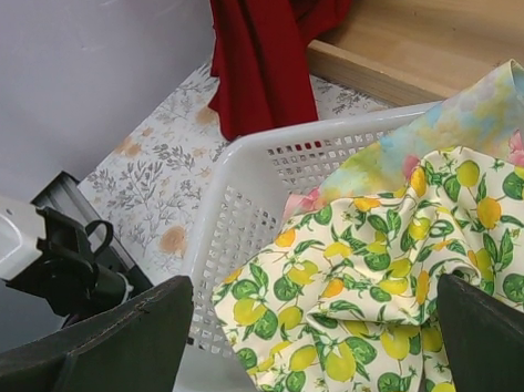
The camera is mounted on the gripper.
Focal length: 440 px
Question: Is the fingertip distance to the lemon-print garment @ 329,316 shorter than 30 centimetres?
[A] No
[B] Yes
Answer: B

